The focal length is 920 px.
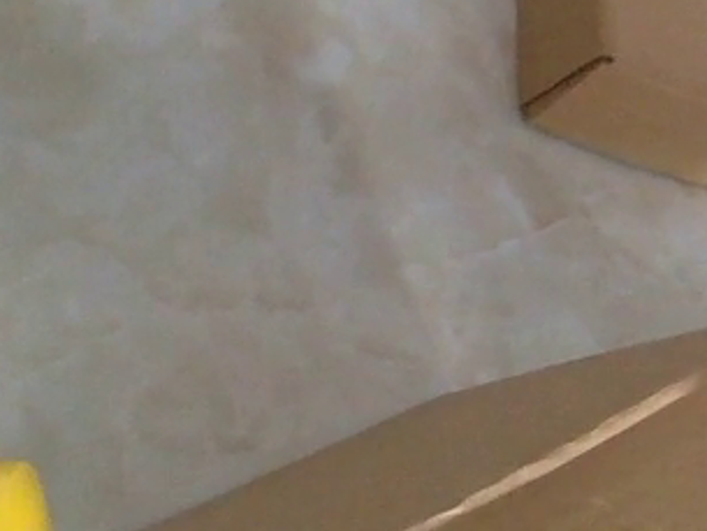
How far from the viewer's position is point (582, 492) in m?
0.14

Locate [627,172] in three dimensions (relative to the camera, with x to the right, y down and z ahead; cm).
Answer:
(12.1, -4.1, 39.2)

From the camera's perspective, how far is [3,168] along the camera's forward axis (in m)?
0.26

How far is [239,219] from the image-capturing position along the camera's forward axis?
295mm

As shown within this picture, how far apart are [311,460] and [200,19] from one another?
5.84 inches

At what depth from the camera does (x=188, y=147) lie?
292mm

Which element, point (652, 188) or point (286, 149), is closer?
point (286, 149)

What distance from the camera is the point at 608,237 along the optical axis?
37.5 centimetres

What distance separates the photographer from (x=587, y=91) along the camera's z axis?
34.4 cm

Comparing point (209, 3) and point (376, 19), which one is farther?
point (376, 19)

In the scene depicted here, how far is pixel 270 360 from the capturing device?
28.8 cm

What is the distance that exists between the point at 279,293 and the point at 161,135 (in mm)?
62

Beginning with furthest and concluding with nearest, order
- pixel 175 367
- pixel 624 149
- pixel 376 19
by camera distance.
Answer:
pixel 624 149 > pixel 376 19 > pixel 175 367

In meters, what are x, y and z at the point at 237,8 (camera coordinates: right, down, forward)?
(-0.040, -0.089, 0.314)

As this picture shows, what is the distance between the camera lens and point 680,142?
376 mm

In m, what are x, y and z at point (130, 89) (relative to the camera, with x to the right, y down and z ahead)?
(-0.069, -0.055, 0.287)

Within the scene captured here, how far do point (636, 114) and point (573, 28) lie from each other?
0.04 m

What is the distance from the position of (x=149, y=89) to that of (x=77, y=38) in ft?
0.09

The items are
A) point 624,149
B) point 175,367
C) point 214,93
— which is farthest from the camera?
point 624,149

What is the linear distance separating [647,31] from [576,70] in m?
0.03

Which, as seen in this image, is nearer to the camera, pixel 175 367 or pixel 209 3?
pixel 175 367

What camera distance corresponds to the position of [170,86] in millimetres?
294

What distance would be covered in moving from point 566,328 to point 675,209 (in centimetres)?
9.5
